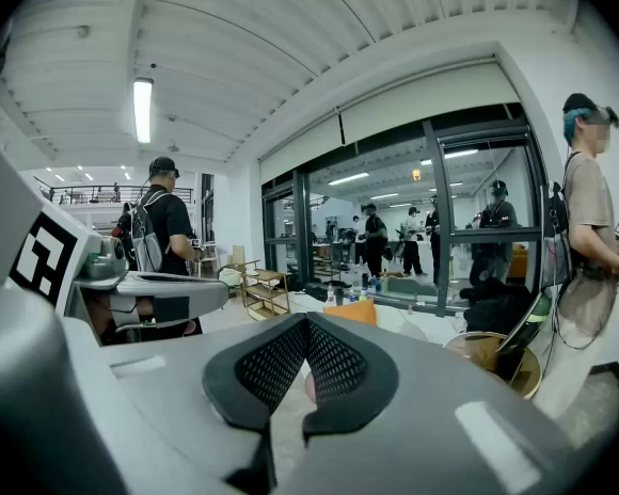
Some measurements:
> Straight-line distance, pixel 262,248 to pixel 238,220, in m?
Approximately 0.769 m
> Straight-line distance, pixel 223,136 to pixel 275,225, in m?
Approximately 1.820 m
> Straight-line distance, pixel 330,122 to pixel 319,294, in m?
Approximately 2.039 m
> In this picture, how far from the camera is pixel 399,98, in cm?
Approximately 103.1 cm
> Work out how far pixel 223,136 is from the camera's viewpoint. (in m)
Approximately 2.158 m
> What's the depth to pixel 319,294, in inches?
Approximately 72.0 in
